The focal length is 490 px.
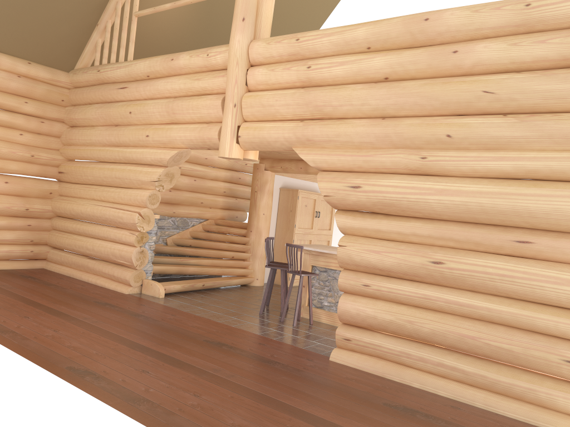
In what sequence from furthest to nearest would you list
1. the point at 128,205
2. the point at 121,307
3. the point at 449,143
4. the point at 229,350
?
the point at 128,205 > the point at 121,307 > the point at 229,350 > the point at 449,143

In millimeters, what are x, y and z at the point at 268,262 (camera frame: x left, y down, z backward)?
(306, 888, -8896)

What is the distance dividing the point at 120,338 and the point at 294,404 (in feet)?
8.81

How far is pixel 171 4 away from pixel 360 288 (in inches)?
255

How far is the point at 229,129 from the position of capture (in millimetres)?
7746

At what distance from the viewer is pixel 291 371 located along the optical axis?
227 inches

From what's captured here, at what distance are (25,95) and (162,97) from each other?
11.1 feet

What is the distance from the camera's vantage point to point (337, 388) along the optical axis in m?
5.34

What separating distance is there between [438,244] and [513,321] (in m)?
1.16

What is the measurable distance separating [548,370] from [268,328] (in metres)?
3.98

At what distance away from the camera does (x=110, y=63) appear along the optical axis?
10.3 m

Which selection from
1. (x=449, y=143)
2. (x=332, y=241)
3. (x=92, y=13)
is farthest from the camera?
(x=332, y=241)

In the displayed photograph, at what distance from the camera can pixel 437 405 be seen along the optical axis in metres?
5.17

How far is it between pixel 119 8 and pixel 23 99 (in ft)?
9.05

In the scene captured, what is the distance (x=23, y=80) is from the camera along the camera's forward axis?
10.2 m

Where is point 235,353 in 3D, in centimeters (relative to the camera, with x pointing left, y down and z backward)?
(62, 177, -620)

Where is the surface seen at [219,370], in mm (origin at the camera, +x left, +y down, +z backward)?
(734, 1757, -5537)

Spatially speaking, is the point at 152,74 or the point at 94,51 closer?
the point at 152,74

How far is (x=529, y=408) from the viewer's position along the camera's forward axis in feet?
16.5

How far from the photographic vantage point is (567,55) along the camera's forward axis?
5099mm

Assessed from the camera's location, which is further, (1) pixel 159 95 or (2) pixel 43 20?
(2) pixel 43 20

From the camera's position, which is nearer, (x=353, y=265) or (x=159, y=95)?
(x=353, y=265)

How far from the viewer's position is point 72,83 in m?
11.0
